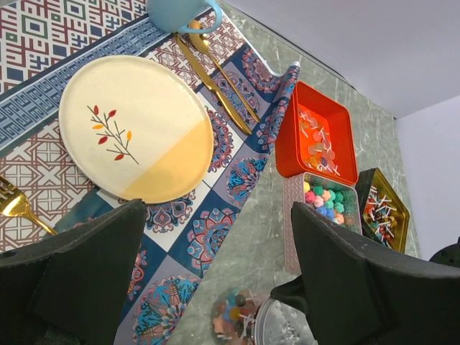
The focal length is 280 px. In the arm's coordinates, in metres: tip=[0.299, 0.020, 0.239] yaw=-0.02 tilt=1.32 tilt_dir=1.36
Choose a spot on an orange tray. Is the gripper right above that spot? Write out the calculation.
Orange tray: at (292, 144)
Going straight down, the gripper lands at: (109, 247)
Offset right in the picture ≈ 0.275 m
Offset up in the picture ≈ 0.201 m
Picture right, in the arm's axes = (cos(yaw), sin(yaw)) = (cos(-0.02), sin(-0.02)) = (1.000, -0.020)
Picture up, in the arm's axes = (-sin(yaw), cos(yaw)) = (0.020, 1.000)
Move = offset right × picture right + offset up × picture up = 0.275 × (1.000, -0.020) + 0.201 × (0.020, 1.000) = (0.279, 0.196) m
Goal = tip + move = (0.299, 0.020) + (0.279, 0.196) = (0.578, 0.216) m
Distance to move = √(0.279² + 0.196²) = 0.341 m
Lined up (within 0.02 m)? 0.341 ≥ 0.02, so no
